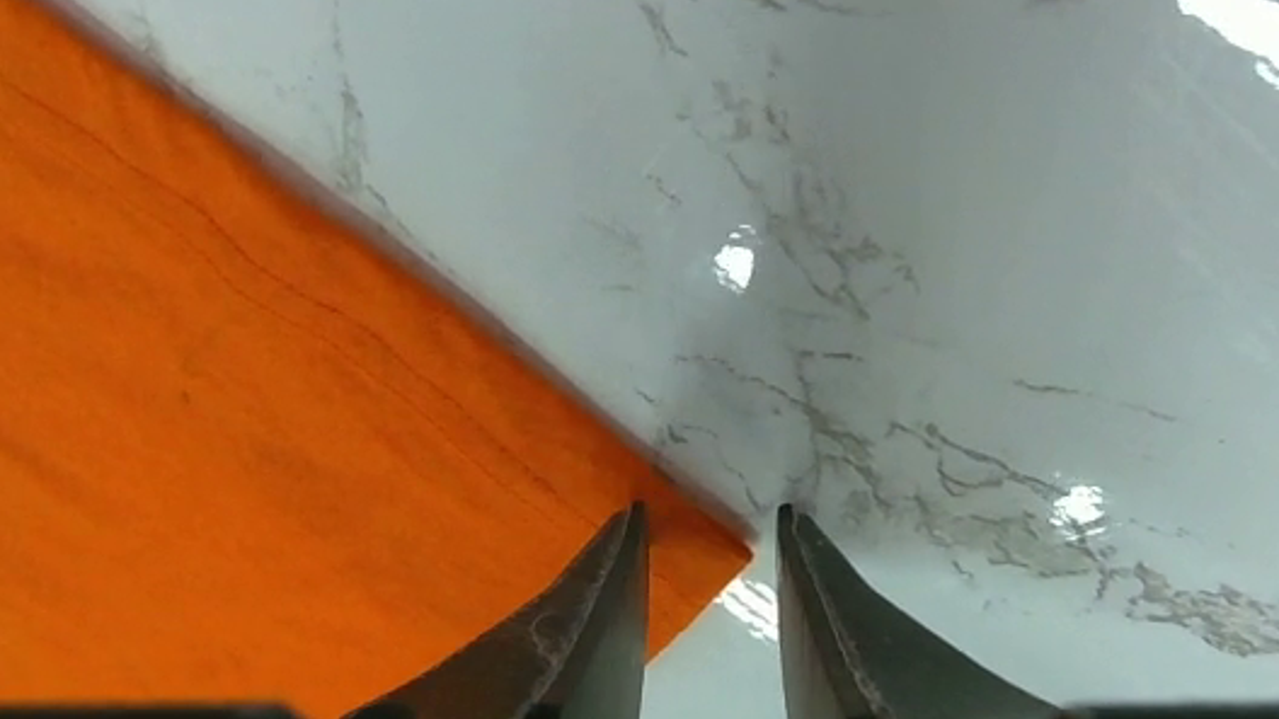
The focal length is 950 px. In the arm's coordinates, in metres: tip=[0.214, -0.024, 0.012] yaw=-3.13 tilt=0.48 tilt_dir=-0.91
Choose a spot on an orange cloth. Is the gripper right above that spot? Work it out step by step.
Orange cloth: pixel (250, 470)
Going straight down, the gripper lands at: (719, 516)
Gap right in the picture ≈ -0.092 m
Gap up in the picture ≈ -0.007 m (measured in the arm's xy plane; from this camera angle, the point appears above the landing spot)
Picture right, in the arm's axes = (cos(yaw), sin(yaw)) = (cos(-3.13), sin(-3.13)) = (-1.000, -0.012)
Picture up, in the arm's axes = (-sin(yaw), cos(yaw)) = (0.012, -1.000)
Move = gap right · picture right + gap up · picture up = -0.092 · (-1.000, -0.012) + (-0.007) · (0.012, -1.000) = (0.092, 0.008) m
New position = tip + move = (0.214, -0.024) + (0.092, 0.008) = (0.306, -0.016) m
Length of the move = √(0.092² + 0.008²) = 0.092 m
Lined up (within 0.02 m)? 0.092 ≥ 0.02, so no
